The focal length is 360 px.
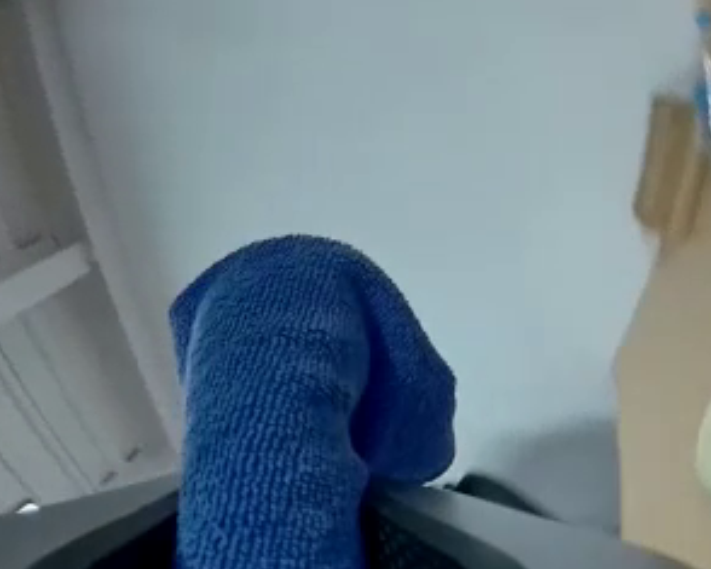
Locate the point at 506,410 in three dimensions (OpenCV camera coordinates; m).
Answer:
(0.457, 0.367, 1.038)

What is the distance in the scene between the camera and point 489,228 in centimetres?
82.2

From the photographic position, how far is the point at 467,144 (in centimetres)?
75.0

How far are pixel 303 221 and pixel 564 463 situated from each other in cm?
109.4

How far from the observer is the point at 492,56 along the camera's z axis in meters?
0.644

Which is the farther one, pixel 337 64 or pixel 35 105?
pixel 35 105

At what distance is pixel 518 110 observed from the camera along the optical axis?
2.231 ft

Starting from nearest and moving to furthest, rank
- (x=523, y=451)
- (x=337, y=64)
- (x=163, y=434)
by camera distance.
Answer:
(x=337, y=64), (x=523, y=451), (x=163, y=434)

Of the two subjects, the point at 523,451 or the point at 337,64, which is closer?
the point at 337,64

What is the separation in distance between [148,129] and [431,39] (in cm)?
88.2

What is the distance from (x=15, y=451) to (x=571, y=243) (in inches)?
99.50

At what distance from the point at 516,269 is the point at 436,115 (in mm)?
393

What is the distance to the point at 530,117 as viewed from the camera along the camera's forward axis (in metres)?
0.677

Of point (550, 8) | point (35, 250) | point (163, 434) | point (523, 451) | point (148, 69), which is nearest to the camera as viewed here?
point (550, 8)

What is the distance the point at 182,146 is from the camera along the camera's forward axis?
994 mm

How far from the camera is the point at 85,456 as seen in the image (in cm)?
175.7

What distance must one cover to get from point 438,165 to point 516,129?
0.178 metres

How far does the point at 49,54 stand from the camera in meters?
0.894

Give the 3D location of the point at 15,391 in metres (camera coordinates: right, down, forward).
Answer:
(-1.689, 0.540, 1.303)

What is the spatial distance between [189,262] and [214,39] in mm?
758

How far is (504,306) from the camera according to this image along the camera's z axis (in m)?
0.898

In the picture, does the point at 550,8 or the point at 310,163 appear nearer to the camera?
the point at 550,8

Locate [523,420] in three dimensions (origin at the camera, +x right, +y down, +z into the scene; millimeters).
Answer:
(512, 397, 1031)
